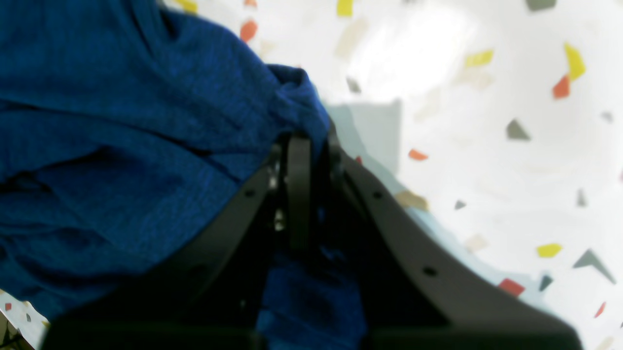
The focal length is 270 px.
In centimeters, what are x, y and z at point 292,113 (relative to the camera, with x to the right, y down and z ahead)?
(-0.8, -2.4, 10.4)

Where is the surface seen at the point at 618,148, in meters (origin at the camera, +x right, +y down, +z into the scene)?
(0.107, -0.009, 0.092)

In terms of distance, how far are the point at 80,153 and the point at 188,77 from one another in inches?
2.93

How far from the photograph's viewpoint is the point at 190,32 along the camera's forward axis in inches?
4.28

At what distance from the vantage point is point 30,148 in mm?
137

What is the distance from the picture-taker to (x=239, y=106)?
111 millimetres

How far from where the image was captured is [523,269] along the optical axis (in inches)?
4.33

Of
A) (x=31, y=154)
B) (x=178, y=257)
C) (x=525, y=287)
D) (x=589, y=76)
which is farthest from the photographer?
(x=31, y=154)

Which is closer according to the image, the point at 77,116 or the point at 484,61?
the point at 484,61

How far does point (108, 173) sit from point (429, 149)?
0.153 meters

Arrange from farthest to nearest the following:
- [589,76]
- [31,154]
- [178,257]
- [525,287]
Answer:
[31,154]
[525,287]
[589,76]
[178,257]

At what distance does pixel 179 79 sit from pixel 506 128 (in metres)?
0.131

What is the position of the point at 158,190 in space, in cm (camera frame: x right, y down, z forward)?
(-7.5, 0.7, 13.0)

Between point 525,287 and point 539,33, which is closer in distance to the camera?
point 539,33

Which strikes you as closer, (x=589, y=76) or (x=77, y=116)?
(x=589, y=76)

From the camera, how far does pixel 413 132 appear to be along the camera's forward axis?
0.352 ft

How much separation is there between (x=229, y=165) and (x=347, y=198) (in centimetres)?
6.2

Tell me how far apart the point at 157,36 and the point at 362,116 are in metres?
0.092

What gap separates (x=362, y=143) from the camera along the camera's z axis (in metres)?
0.113

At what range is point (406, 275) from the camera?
0.184 ft

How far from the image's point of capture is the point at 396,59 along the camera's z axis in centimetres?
10.2

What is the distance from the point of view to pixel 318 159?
0.103 metres

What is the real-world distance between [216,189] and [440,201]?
0.325ft
